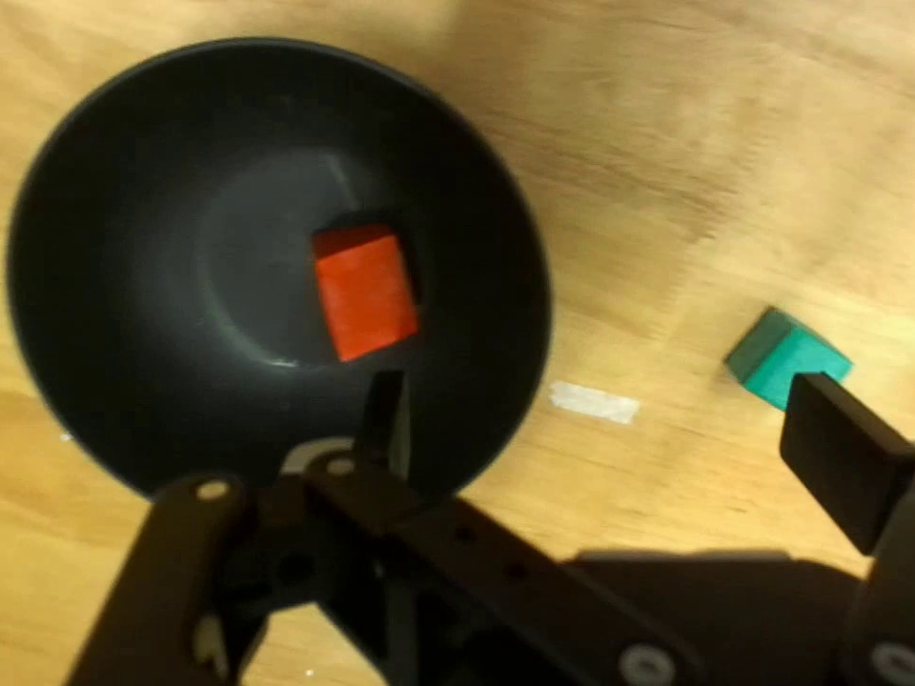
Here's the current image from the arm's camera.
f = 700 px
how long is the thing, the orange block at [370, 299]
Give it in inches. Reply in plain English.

The real-world length of the orange block at [370, 299] comes to approximately 1.9 in.

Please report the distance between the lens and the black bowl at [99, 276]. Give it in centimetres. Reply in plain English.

The black bowl at [99, 276] has a depth from the camera of 25.6 cm.

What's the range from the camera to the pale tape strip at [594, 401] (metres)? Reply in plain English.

The camera is separated from the pale tape strip at [594, 401] by 0.314 m.

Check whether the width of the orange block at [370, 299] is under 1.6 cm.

no

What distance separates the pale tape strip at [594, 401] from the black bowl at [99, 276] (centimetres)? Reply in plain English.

The black bowl at [99, 276] lies at a distance from the pale tape strip at [594, 401] of about 20.6 cm.

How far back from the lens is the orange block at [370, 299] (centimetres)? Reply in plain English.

The estimated depth of the orange block at [370, 299] from the camera is 26.4 cm.

